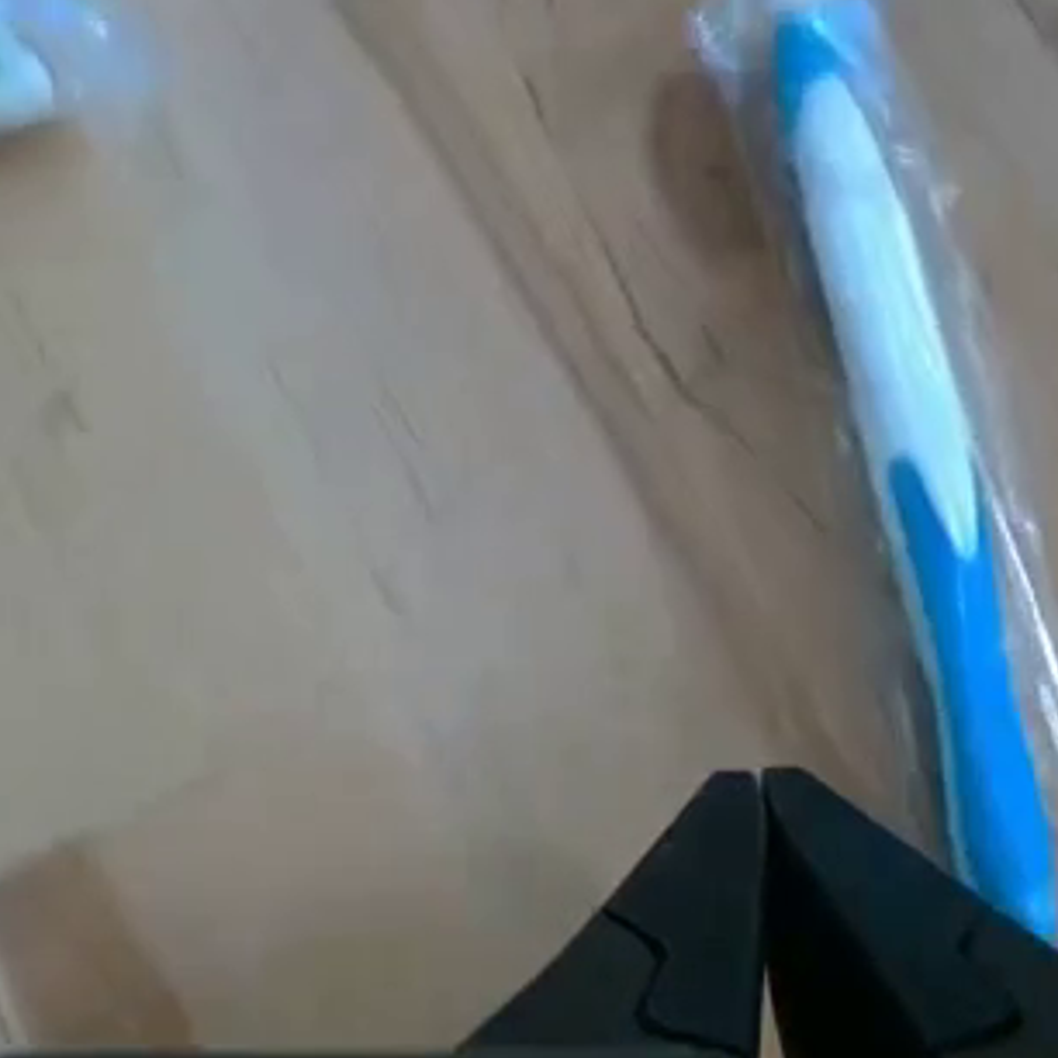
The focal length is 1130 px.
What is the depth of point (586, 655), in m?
0.127
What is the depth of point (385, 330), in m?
0.132
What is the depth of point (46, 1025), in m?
0.114
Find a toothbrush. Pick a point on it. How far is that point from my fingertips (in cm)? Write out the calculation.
Where the fingertips would meet: at (776, 805), depth: about 10.9 cm
Toothbrush: at (897, 354), depth: about 12.3 cm
Forward = object depth - fingertip depth = 12.3 - 10.9 = 1.4 cm
Right of the fingertips: about 1.5 cm
Down from the fingertips: about -4.7 cm
Distance = sqrt(forward^2 + right^2 + down^2) = sqrt(1.4^2 + 1.5^2 + (-4.7)^2) = 5.1 cm
